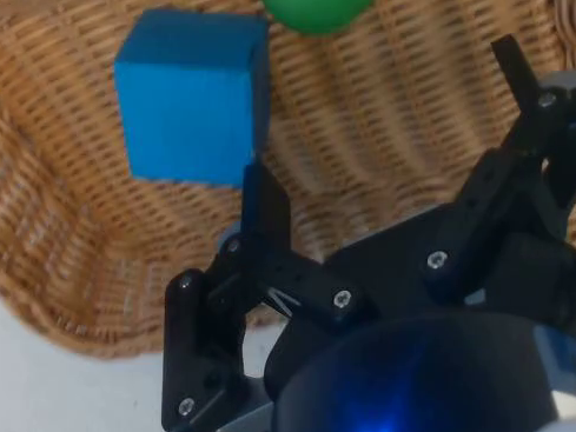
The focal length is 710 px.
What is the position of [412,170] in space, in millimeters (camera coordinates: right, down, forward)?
(58, -22, 335)

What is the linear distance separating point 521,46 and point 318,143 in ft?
0.316

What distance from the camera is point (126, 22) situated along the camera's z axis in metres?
0.302

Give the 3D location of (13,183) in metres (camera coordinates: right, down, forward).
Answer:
(-0.129, -0.015, 0.340)

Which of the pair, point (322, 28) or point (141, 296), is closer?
point (322, 28)

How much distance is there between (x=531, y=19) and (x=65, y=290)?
0.812 feet

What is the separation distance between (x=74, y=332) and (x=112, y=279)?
0.033m

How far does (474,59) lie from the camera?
11.73 inches

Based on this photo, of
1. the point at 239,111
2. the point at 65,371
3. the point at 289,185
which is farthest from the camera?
the point at 65,371

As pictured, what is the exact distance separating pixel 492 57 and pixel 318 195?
0.105m

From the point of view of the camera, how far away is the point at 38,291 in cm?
34.7

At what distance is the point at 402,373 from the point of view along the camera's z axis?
11.2 cm

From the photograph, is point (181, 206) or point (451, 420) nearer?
point (451, 420)

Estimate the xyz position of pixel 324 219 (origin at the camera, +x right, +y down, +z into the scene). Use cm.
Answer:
(1.8, 0.2, 34.5)

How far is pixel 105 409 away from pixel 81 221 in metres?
0.199

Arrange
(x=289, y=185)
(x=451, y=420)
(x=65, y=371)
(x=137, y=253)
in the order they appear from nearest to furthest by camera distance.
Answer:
(x=451, y=420) < (x=289, y=185) < (x=137, y=253) < (x=65, y=371)

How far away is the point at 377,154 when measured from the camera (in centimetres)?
33.2

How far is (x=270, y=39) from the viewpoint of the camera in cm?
30.0

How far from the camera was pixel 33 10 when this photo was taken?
0.295 metres

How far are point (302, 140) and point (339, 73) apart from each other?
0.127ft

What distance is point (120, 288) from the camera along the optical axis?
0.371 meters

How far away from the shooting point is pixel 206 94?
241 millimetres

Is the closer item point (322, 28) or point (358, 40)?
point (322, 28)
